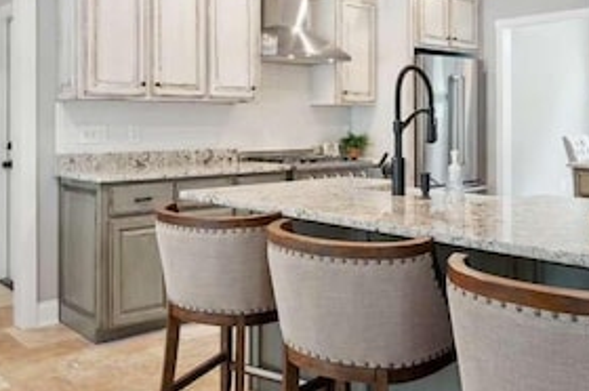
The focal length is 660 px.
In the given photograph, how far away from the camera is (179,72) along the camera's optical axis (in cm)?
426

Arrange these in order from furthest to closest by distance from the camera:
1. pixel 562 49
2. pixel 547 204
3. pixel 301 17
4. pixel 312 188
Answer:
pixel 562 49
pixel 301 17
pixel 312 188
pixel 547 204

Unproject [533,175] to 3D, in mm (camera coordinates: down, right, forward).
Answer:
(-225, 2468, 6854)

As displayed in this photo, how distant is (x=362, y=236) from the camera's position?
2.36m

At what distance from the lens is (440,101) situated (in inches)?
211

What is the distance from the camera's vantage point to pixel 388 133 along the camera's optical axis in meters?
5.55

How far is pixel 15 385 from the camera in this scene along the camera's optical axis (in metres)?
3.24

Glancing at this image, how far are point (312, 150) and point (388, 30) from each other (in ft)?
3.88

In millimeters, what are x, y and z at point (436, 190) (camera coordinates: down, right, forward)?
(-31, 615, 2878)

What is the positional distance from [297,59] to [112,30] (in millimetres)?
1555

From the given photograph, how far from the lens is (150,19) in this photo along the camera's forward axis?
4064 millimetres

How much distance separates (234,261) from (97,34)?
2.23 m

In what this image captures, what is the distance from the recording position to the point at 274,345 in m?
2.90

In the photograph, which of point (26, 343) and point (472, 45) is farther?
point (472, 45)

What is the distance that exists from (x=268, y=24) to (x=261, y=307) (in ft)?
10.1

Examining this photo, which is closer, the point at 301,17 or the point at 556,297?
the point at 556,297

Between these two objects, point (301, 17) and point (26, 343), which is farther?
point (301, 17)

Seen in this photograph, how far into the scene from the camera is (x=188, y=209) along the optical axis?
3994 mm

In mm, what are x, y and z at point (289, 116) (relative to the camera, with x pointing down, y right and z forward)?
(-658, -42, 5390)

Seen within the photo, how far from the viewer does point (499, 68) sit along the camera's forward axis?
5701 millimetres

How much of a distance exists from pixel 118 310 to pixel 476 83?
3.52 metres

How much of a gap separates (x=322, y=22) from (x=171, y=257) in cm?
342

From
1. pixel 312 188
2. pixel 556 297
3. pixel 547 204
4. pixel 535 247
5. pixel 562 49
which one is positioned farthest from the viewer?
pixel 562 49
